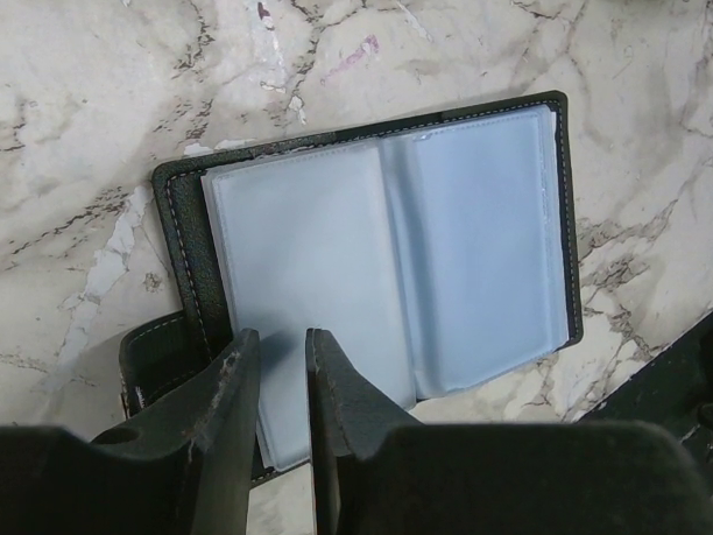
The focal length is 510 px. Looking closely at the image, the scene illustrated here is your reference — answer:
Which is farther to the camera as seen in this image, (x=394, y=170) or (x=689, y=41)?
(x=689, y=41)

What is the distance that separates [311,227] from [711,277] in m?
0.283

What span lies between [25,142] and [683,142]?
30.8 centimetres

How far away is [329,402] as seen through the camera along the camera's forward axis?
3.52 inches

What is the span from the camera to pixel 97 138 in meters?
0.125

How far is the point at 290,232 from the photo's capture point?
0.150m

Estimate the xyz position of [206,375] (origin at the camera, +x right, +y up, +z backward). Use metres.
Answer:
(-0.031, -0.022, -0.101)

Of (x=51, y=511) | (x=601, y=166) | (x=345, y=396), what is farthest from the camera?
(x=601, y=166)

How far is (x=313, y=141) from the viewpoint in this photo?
15.7 cm

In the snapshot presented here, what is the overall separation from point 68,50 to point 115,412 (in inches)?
3.76

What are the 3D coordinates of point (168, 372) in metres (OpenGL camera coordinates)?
(-0.053, -0.030, -0.137)

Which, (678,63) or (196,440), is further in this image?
(678,63)

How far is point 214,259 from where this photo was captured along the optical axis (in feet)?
0.461

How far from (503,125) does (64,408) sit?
17.2cm

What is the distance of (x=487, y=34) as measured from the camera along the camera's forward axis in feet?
0.645

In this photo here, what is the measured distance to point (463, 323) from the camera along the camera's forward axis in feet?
0.622

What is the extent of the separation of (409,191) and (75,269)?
0.347ft

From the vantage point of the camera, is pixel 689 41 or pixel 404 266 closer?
pixel 404 266

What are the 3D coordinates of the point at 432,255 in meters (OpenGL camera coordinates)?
(0.026, 0.004, -0.180)

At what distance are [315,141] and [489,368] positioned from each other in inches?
4.32

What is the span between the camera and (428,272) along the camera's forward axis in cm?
18.0

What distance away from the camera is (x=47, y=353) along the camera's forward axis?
12.3 centimetres

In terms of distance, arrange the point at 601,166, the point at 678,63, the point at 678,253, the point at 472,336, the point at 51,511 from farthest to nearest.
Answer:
the point at 678,253 → the point at 678,63 → the point at 601,166 → the point at 472,336 → the point at 51,511
